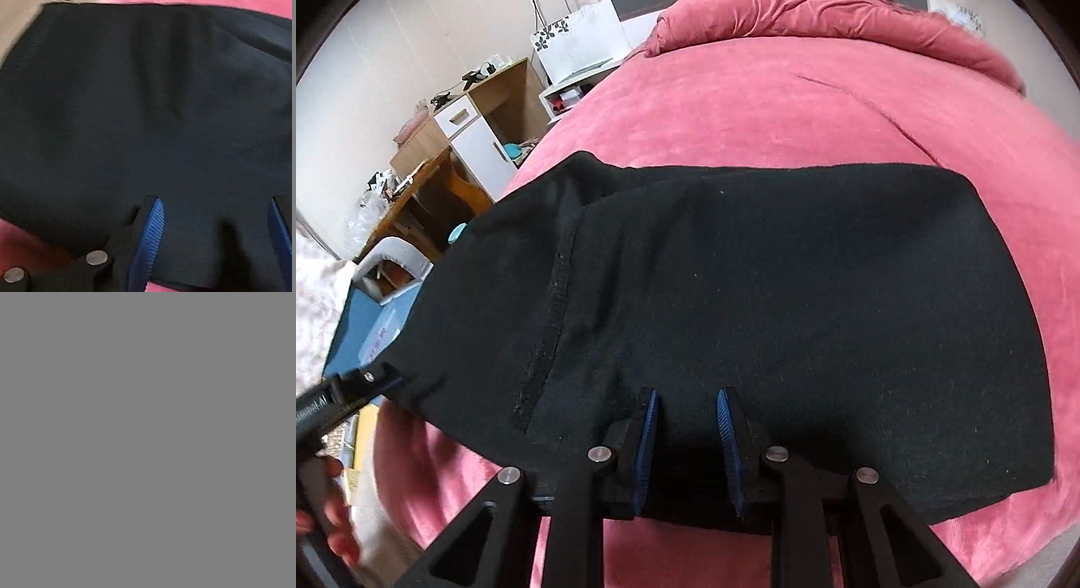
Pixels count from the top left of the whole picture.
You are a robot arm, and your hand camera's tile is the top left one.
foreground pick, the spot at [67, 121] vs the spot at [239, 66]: spot at [67, 121]
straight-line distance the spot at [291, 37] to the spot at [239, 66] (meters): 0.074
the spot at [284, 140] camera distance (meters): 0.188
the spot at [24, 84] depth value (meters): 0.187
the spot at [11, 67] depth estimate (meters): 0.193
